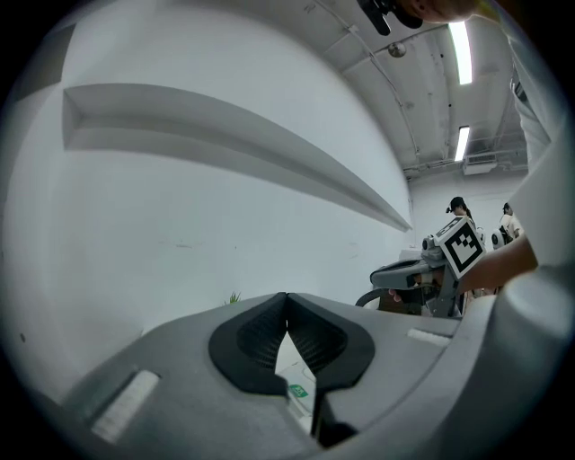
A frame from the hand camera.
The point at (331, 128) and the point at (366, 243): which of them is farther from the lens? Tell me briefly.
Probably the point at (366, 243).
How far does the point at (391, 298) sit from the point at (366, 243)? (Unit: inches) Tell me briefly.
Estimated: 22.0 inches.
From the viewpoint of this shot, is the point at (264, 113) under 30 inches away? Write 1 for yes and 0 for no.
1
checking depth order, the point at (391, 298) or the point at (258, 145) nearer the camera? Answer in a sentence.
That would be the point at (258, 145).
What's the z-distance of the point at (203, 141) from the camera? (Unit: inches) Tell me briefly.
Maybe 16.4 inches.
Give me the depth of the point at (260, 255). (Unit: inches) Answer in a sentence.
I'd say 21.2 inches.
